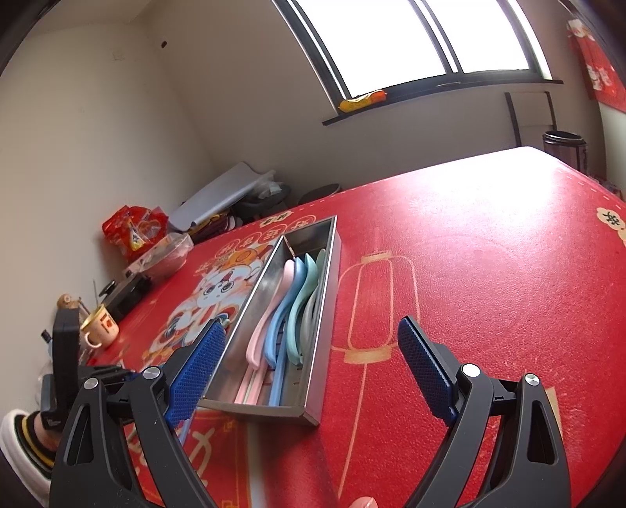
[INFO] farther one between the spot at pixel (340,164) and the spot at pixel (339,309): The spot at pixel (340,164).
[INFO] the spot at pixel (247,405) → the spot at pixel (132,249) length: 0.861 metres.
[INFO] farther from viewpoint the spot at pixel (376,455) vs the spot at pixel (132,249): The spot at pixel (132,249).
